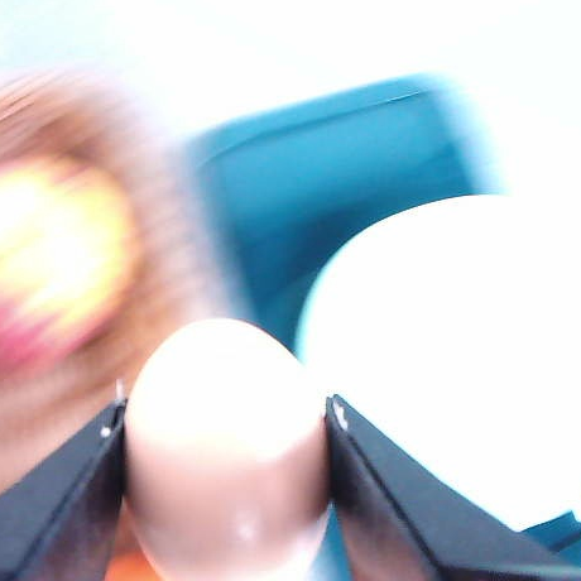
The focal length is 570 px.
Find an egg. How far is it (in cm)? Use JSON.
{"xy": [229, 447], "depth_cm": 10.1}
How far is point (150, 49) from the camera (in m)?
0.315
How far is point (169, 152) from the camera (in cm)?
30.2
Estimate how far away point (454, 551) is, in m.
0.072
